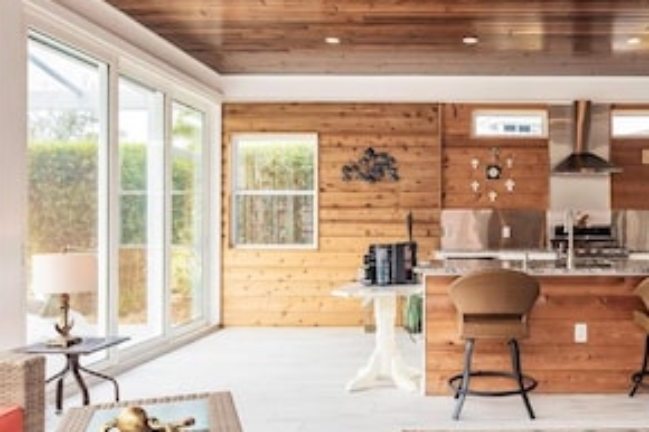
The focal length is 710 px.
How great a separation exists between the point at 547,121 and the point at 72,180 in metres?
4.84

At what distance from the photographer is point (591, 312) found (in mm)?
4701

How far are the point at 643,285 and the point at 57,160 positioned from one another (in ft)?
13.2

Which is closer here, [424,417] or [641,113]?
[424,417]

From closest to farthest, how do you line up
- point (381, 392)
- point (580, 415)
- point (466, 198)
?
point (580, 415)
point (381, 392)
point (466, 198)

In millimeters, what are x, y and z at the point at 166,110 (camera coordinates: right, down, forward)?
(-1429, -991, 7205)

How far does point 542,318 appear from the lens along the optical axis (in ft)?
15.6

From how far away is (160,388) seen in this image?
549 centimetres

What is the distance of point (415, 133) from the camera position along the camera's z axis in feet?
26.6

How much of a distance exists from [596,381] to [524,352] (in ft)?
1.79

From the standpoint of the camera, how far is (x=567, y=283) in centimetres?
471

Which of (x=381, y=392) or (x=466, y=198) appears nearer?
(x=381, y=392)

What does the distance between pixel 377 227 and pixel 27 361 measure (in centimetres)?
536

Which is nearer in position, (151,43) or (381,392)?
(381,392)

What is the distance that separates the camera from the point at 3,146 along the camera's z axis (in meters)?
4.66

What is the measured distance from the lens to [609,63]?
6.94 m

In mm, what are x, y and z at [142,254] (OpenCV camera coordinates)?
(-1548, 343, 6735)

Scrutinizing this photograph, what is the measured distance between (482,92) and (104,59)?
3931mm

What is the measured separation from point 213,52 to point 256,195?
70.5 inches

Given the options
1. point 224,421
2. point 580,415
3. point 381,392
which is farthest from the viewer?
point 381,392

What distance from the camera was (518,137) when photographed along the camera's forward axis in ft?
25.6

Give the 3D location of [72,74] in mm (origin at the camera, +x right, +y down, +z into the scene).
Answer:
(-1761, -1017, 5650)

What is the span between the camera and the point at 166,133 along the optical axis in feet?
23.6
